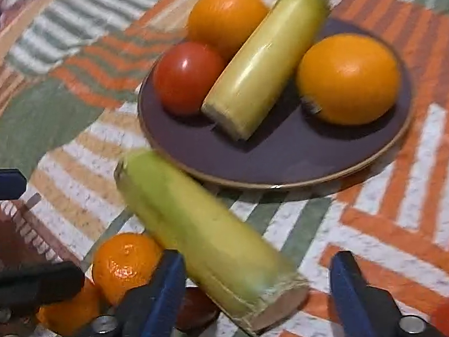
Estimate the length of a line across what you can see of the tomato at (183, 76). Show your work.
Real span ≈ 5.0 cm
Edges: (165, 109), (202, 43)
Apparent span = √((202 − 165)² + (109 − 43)²) = 76 px
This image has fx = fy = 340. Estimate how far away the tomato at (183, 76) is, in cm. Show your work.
Depth = focal length × real span / apparent span = 340 × 5.0 / 76 = 22.4 cm
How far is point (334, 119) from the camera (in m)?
0.193
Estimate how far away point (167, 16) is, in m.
0.335
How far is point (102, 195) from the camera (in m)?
0.191
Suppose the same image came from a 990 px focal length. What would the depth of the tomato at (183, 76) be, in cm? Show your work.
Depth = focal length × real span / apparent span = 990 × 5.0 / 76 = 65.1 cm
